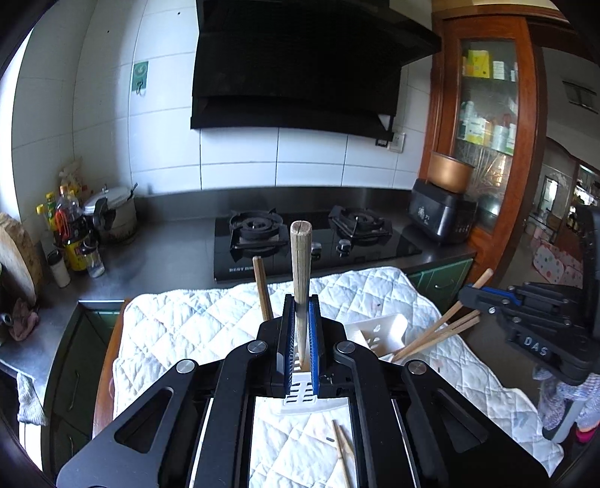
**Question:** distance from the white slotted utensil holder at x=378, y=332 to the surface at x=407, y=97?
1) 238.9 centimetres
2) 119.7 centimetres
3) 84.7 centimetres
4) 169.1 centimetres
**Answer:** 2) 119.7 centimetres

**Question:** Give the range difference of the surface at x=361, y=259 relative to the pale wooden chopstick at x=300, y=270.
1) 33.7 centimetres
2) 9.3 centimetres
3) 17.7 centimetres
4) 64.3 centimetres
**Answer:** 4) 64.3 centimetres

**Question:** is the surface at x=407, y=97 further away than 50 centimetres from cam
1) No
2) Yes
**Answer:** 2) Yes

**Question:** Please report the distance between the lens and the white slotted utensil holder at x=378, y=332.
1) 17.7 centimetres
2) 31.2 centimetres
3) 10.0 centimetres
4) 5.7 centimetres
**Answer:** 2) 31.2 centimetres

**Question:** Does the gap between the lens and the surface at x=421, y=173 exceed 90 centimetres?
1) Yes
2) No
**Answer:** 1) Yes

**Question:** For the surface at x=383, y=132 and the surface at x=247, y=340, which is farther from the camera?
1) the surface at x=247, y=340
2) the surface at x=383, y=132
**Answer:** 2) the surface at x=383, y=132

**Question:** Report the depth value at the surface at x=211, y=199.
1) 91.4 centimetres
2) 52.9 centimetres
3) 17.7 centimetres
4) 30.6 centimetres
**Answer:** 1) 91.4 centimetres

**Question:** What's the depth to the surface at x=353, y=82?
1) 159.2 centimetres
2) 77.9 centimetres
**Answer:** 2) 77.9 centimetres

